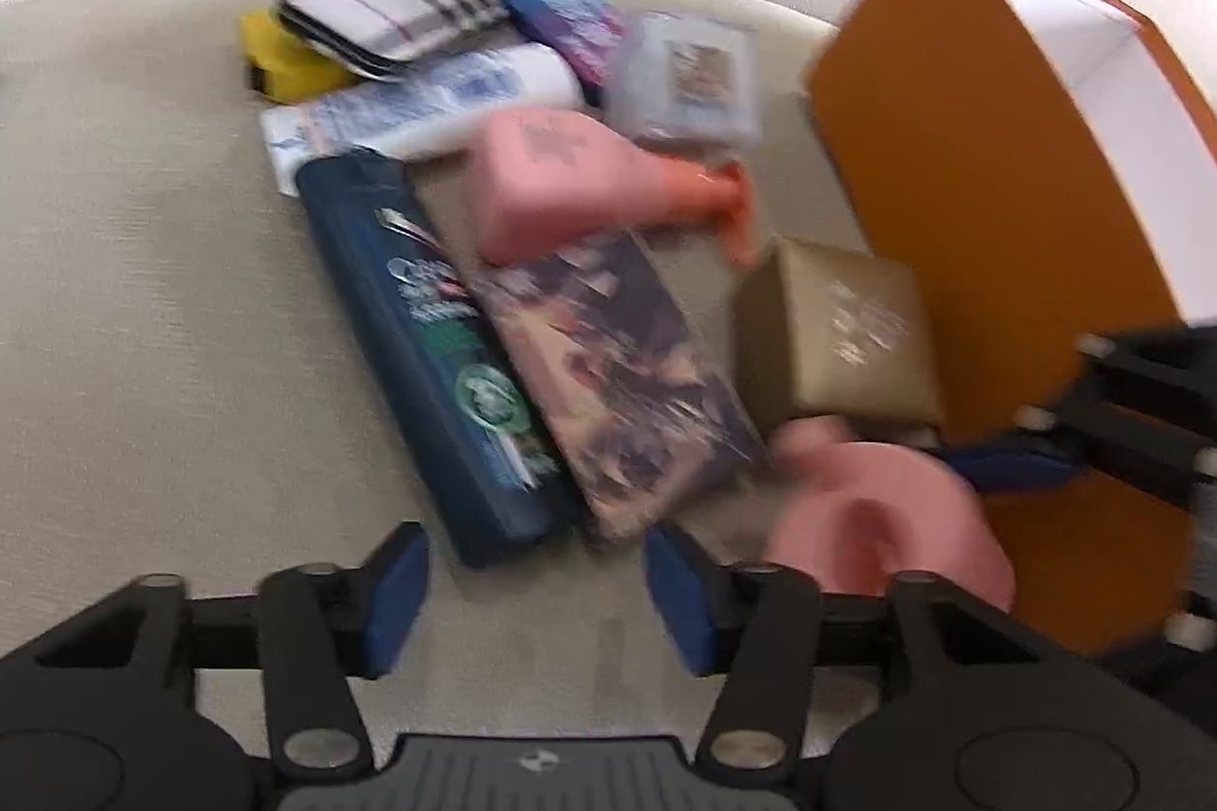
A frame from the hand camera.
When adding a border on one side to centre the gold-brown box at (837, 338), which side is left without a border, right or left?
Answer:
left
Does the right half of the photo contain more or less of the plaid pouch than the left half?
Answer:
less
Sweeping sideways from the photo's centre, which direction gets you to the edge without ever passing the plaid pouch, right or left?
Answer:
right
